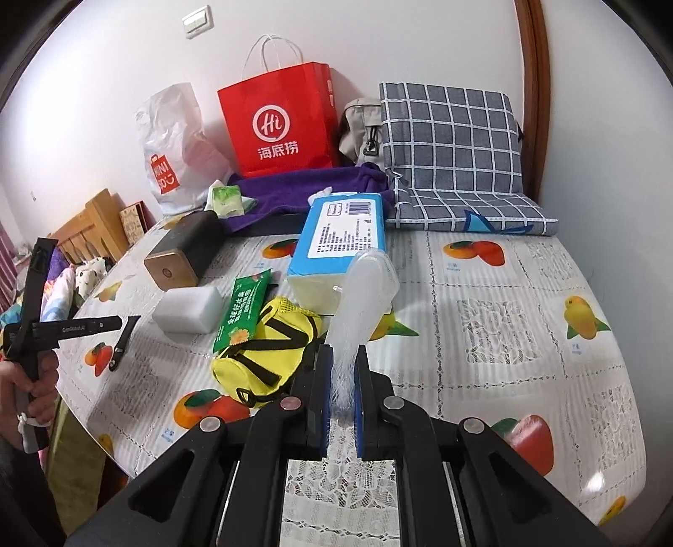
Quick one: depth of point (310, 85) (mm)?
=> 392 mm
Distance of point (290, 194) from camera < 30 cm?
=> No
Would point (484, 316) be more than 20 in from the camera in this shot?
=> No
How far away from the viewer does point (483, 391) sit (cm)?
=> 17 cm
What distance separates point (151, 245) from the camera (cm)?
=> 46 cm
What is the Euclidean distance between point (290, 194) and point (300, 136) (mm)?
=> 128 mm
